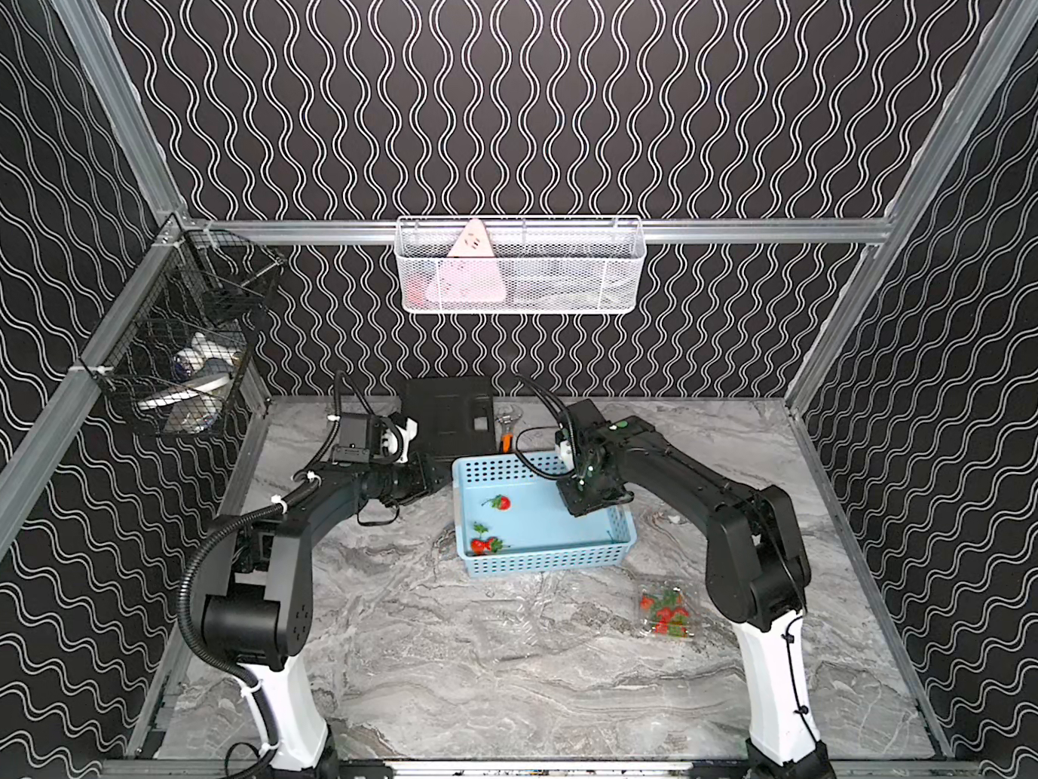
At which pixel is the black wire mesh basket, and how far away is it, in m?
(176, 363), 0.849 m
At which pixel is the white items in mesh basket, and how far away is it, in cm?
(201, 372), 87.3 cm
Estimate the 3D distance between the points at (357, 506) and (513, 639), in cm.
35.0
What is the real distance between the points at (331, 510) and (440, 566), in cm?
35.4
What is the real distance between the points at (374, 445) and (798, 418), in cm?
96.8
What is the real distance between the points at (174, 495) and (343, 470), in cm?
40.9
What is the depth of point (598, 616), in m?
0.919
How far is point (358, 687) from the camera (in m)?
0.850
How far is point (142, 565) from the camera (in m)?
0.867
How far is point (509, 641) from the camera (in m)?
0.896
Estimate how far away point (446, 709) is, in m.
0.833
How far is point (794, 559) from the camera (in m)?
0.591
